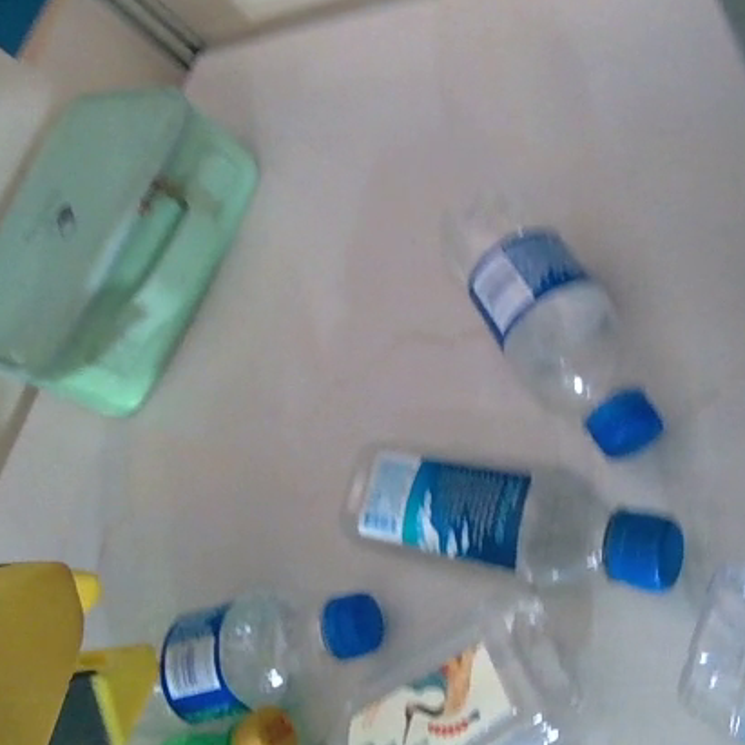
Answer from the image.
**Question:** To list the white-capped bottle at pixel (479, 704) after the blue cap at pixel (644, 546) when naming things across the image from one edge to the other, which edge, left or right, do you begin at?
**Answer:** Right

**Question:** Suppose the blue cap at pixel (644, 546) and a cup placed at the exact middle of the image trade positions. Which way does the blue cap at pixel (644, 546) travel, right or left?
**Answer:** Left

